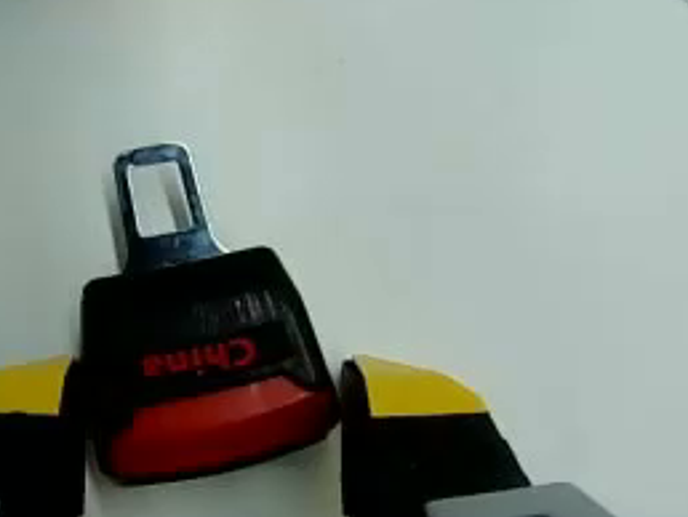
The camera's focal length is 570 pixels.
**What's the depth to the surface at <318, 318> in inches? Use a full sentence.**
The surface at <318, 318> has a depth from the camera of 5.8 inches.

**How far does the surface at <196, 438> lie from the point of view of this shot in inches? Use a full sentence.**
From where the picture was taken, the surface at <196, 438> is about 4.1 inches away.

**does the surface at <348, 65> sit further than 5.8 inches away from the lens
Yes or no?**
Yes

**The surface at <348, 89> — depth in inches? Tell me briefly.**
The surface at <348, 89> sits 7.4 inches from the camera.

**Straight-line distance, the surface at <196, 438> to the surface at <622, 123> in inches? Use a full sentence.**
A string stretched from the surface at <196, 438> to the surface at <622, 123> would measure 7.7 inches.

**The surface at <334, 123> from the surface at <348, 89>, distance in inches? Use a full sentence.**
The straight-line distance between the surface at <334, 123> and the surface at <348, 89> is 0.7 inches.

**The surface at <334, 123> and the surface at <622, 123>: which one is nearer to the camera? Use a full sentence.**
Weighing the surface at <334, 123> against the surface at <622, 123> for camera distance, the nearer is the surface at <334, 123>.

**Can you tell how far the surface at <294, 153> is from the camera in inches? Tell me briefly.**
The surface at <294, 153> is at a depth of 6.7 inches.

